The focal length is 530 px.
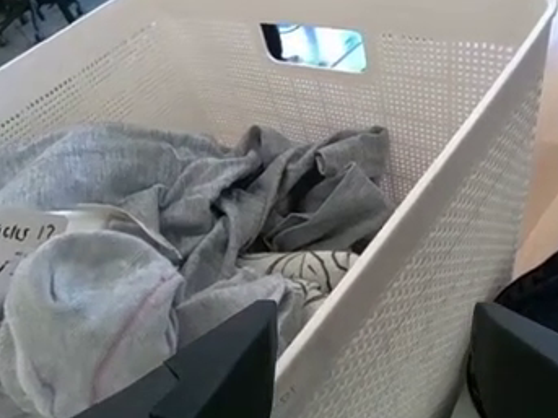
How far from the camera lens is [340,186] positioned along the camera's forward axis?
29.4 centimetres

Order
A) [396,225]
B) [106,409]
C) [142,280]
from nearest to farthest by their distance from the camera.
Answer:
[106,409] → [396,225] → [142,280]

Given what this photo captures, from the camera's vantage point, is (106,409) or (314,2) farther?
(314,2)

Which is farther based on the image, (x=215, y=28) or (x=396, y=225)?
(x=215, y=28)

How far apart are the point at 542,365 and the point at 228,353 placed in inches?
1.79

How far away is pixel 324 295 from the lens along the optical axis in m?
0.256

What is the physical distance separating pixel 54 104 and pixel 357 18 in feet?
0.678

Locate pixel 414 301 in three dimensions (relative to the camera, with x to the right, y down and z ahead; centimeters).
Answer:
(4.6, 3.2, 17.7)

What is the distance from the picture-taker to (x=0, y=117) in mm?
339

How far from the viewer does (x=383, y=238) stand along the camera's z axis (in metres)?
0.140

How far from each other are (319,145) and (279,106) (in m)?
0.057

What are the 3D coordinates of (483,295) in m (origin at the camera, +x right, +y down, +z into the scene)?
(0.101, 0.042, 0.251)

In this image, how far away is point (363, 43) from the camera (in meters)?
0.292

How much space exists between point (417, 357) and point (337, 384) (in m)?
0.062

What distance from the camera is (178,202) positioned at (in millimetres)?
302

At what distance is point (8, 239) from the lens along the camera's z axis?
21.1 centimetres

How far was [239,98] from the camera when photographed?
384 millimetres

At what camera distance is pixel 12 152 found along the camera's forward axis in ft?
1.002

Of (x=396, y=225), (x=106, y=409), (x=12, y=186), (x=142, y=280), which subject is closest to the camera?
(x=106, y=409)

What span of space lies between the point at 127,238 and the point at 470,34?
0.182m

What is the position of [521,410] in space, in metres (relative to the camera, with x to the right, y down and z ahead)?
(0.037, 0.031, 0.077)

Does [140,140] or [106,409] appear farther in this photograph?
[140,140]
